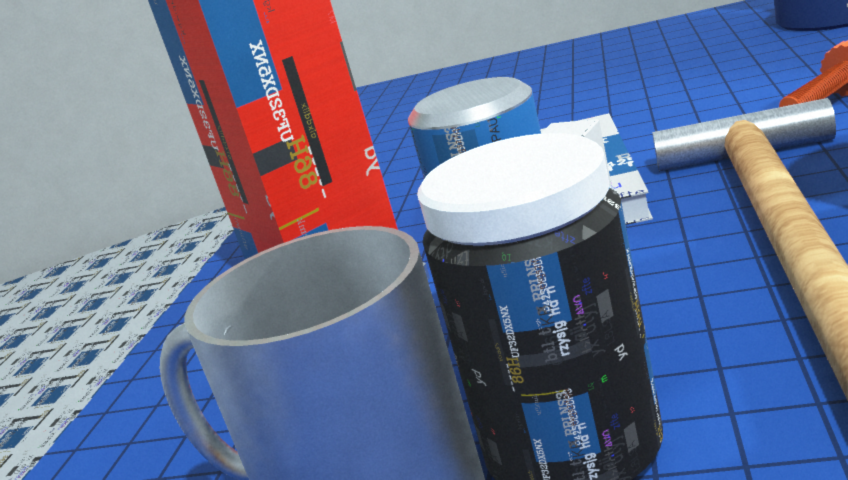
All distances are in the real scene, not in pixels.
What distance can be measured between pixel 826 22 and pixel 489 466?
0.63m

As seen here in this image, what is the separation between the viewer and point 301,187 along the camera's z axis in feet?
1.71

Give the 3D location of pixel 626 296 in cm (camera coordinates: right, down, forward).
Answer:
(6.9, 1.9, 29.9)

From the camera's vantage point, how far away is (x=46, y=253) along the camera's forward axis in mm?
3311

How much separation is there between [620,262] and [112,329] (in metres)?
2.54

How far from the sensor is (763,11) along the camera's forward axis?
0.91 metres

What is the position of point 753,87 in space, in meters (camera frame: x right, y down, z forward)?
(0.264, -0.122, 0.699)

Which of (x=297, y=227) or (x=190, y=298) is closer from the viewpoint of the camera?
(x=297, y=227)

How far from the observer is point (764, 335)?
0.39m

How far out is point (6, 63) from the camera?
3075 mm

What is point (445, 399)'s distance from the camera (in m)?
0.30

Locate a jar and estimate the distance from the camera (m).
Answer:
(543,309), 0.284 m

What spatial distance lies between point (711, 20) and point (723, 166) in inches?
16.80

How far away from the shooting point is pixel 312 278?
0.34m

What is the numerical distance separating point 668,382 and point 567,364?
0.330 feet

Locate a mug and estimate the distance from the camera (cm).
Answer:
[327,375], 26.4 cm

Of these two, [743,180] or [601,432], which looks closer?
[601,432]

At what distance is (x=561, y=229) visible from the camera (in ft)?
0.92

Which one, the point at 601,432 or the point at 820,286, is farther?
the point at 820,286
